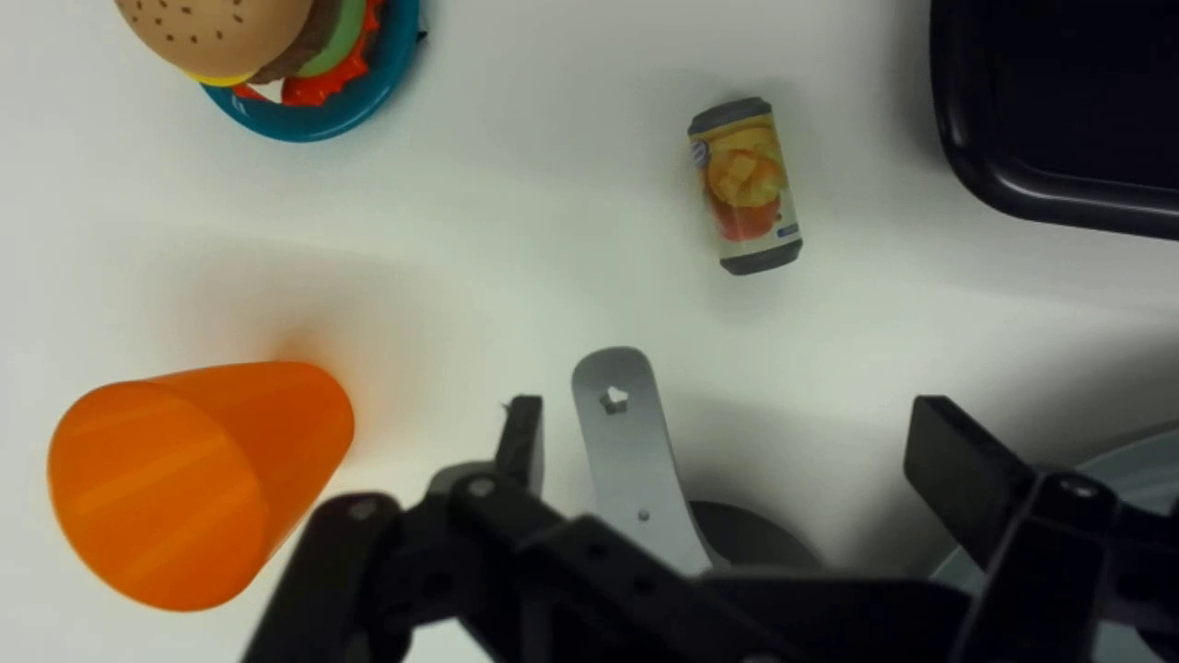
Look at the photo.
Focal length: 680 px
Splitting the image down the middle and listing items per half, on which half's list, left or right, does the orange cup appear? left
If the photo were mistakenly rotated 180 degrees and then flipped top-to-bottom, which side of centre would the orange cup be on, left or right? right
